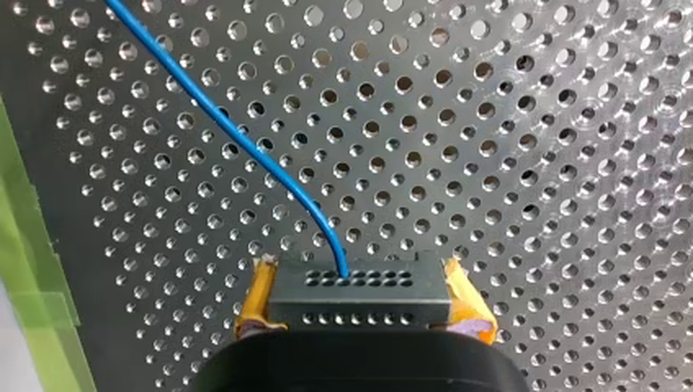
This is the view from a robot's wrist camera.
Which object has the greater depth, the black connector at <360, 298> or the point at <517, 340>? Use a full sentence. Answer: Measured from the camera, the farther of the black connector at <360, 298> and the point at <517, 340> is the point at <517, 340>.
